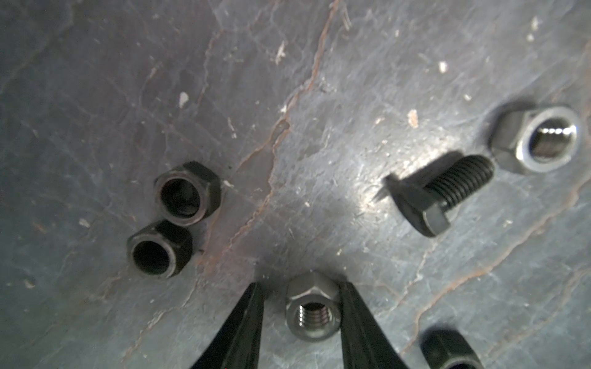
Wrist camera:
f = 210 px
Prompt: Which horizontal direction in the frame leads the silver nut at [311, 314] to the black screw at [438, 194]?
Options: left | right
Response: right

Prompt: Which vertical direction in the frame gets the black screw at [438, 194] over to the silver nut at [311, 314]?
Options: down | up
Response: down

